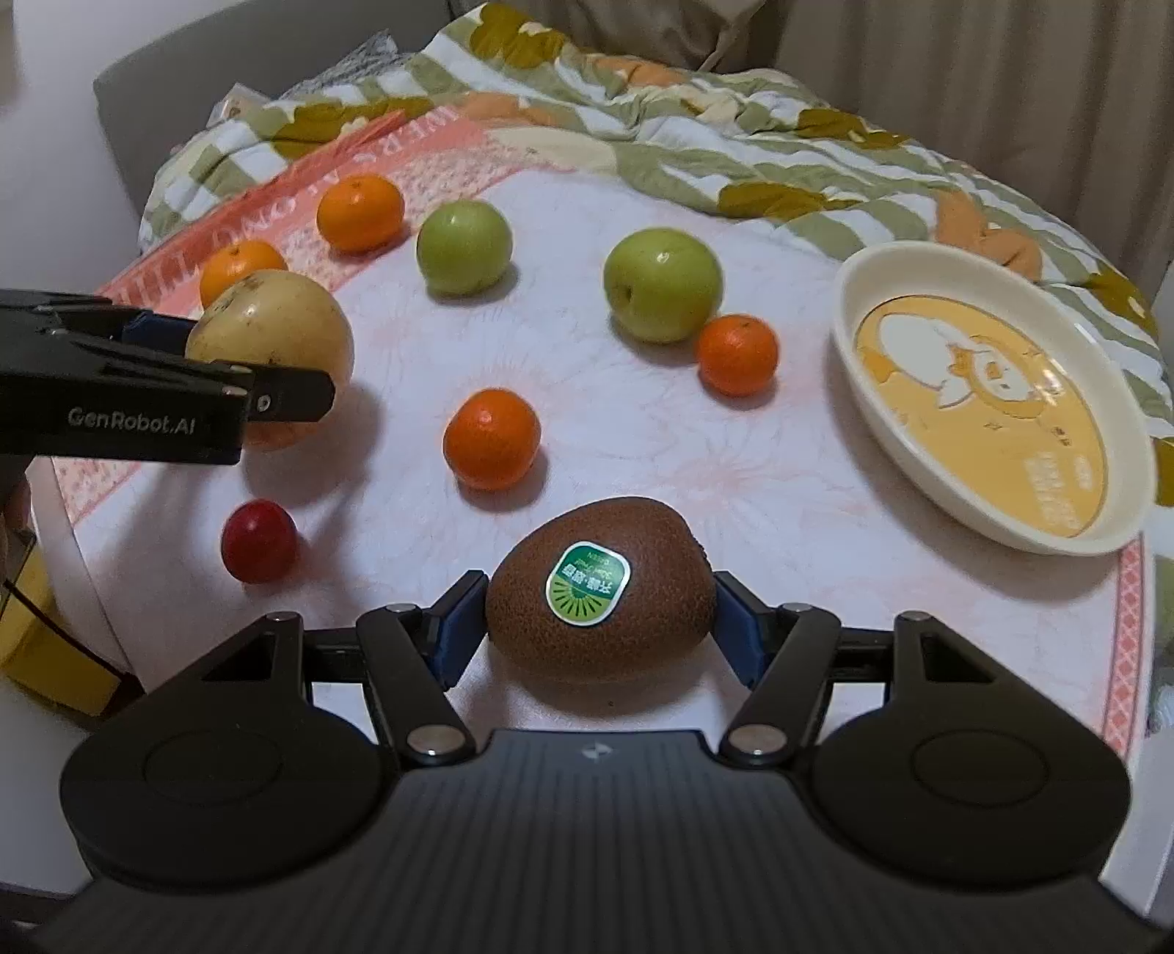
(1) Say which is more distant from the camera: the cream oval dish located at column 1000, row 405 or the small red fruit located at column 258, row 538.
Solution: The cream oval dish.
